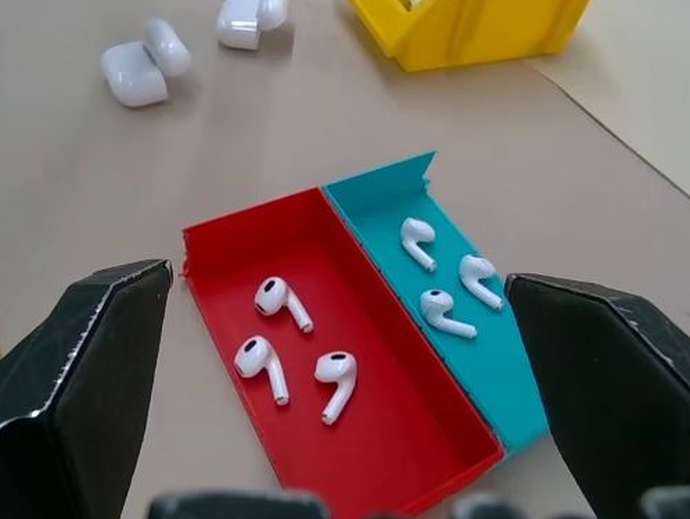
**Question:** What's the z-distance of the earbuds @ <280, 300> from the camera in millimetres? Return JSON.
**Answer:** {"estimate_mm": 255}

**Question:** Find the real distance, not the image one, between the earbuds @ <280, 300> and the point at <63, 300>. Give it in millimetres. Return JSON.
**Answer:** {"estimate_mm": 186}

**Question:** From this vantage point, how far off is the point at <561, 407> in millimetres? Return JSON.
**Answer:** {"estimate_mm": 86}

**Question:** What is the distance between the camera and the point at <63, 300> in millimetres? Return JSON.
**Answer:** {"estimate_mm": 70}

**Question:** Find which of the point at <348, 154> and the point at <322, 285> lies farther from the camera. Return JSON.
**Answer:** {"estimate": "point at <348, 154>"}

